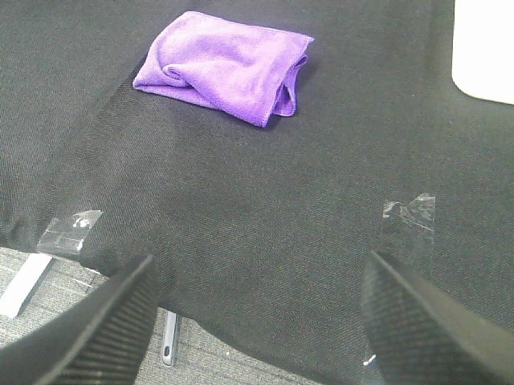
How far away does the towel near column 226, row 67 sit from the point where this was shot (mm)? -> 468mm
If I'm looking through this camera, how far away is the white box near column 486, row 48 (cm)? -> 48cm
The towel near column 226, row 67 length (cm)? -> 18cm
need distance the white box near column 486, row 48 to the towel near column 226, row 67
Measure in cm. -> 31cm
